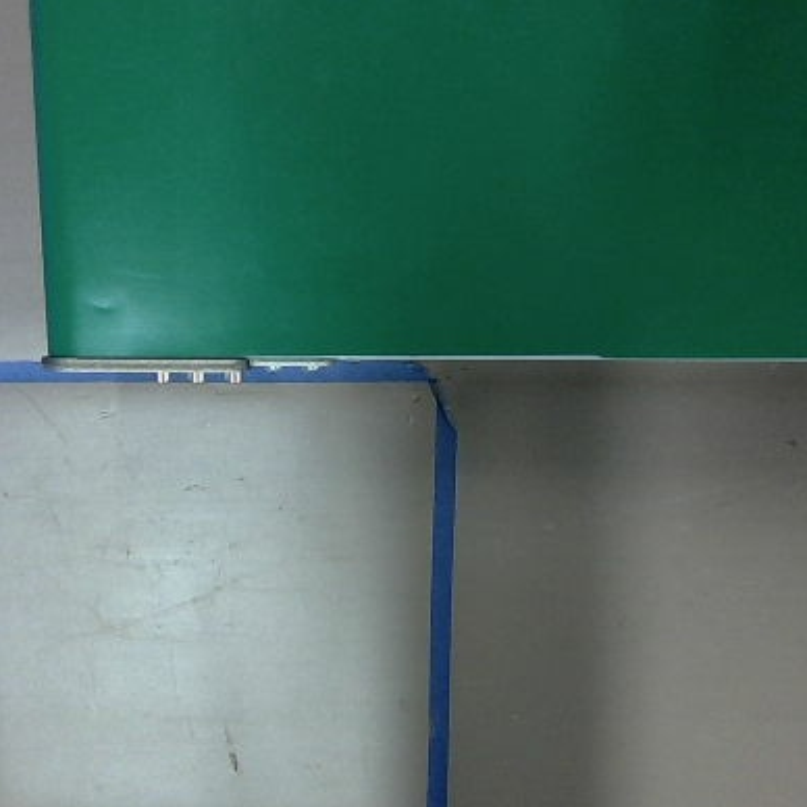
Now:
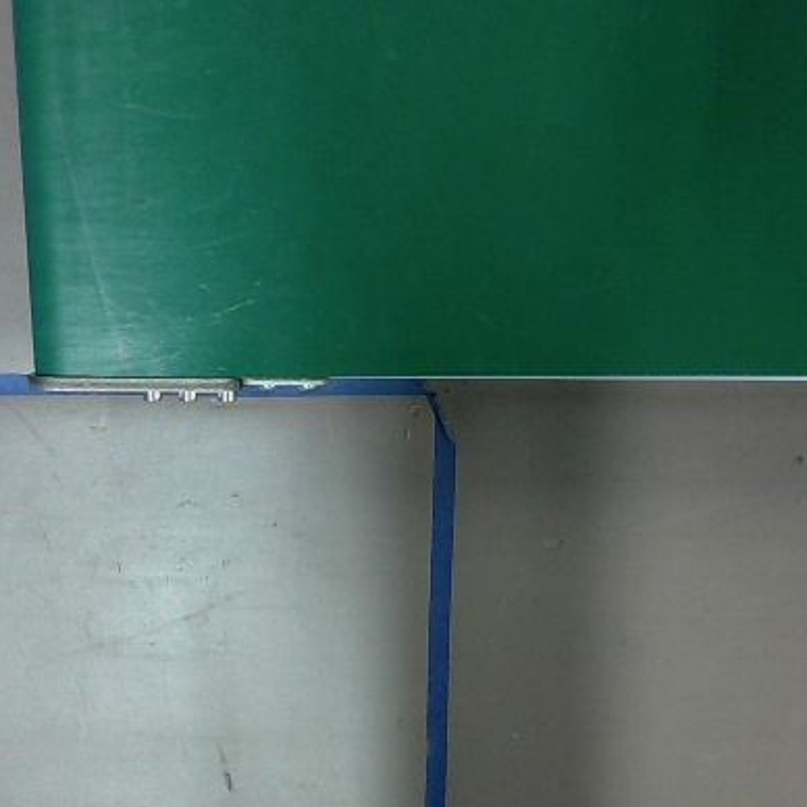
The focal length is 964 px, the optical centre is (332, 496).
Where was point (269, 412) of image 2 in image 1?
[274, 397]
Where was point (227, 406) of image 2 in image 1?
[233, 390]
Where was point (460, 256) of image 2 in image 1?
[460, 241]
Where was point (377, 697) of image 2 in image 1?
[380, 679]
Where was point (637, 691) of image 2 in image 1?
[635, 673]
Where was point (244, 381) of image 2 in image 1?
[251, 362]
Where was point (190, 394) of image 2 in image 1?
[198, 375]
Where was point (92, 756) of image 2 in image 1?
[101, 737]
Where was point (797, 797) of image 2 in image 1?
[794, 779]
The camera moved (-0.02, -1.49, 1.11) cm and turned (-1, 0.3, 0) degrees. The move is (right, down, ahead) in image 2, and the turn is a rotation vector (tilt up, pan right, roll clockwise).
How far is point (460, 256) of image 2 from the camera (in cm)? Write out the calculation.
Same point in image 1: (460, 241)
Lens distortion: small
Corrected for the turn = (460, 241) rotated by (1, -0.3, 0) degrees = (455, 223)
Disparity in y = 223 - 256 = -33 px
Pixels from centre = 223 - 496 = -273 px
Depth = (focal length · move down - pixels from centre · move ahead) / disparity = (964 · (-1.49) - (-273) · 1.11) / (-33) = (-1436.36 - (-303.03)) / (-33) = -1133.33 / (-33) = 34.3 cm
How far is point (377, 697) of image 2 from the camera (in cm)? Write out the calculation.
Same point in image 1: (380, 679)
Lens distortion: small
Corrected for the turn = (380, 679) rotated by (1, -0.3, 0) degrees = (375, 662)
Disparity in y = 662 - 697 = -35 px
Pixels from centre = 662 - 496 = 166 px
Depth = (focal length · move down - pixels from centre · move ahead) / disparity = (964 · (-1.49) - 166 · 1.11) / (-35) = (-1436.36 - 184.26) / (-35) = -1620.62 / (-35) = 46.3 cm
